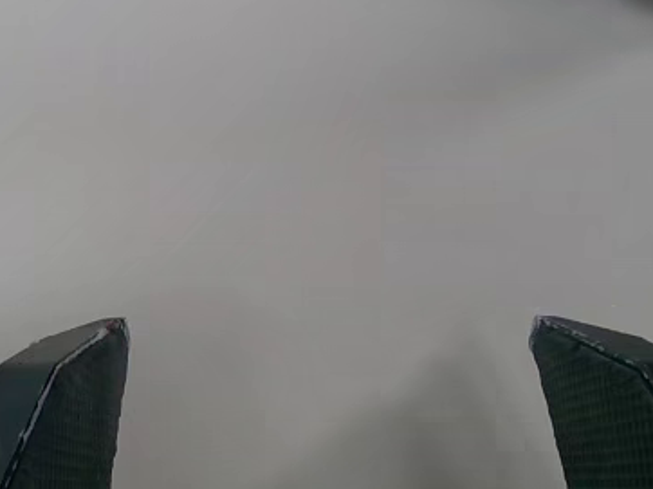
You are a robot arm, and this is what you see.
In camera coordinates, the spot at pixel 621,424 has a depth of 8 cm.
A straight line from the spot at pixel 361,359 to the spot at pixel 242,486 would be 3 cm long.
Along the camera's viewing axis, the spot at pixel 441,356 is 12 cm out.
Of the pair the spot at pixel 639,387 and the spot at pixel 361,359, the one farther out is the spot at pixel 361,359.
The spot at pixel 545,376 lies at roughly 10 cm from the camera.
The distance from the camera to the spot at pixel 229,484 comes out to 10 cm.
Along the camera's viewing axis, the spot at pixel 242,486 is 10 cm out.
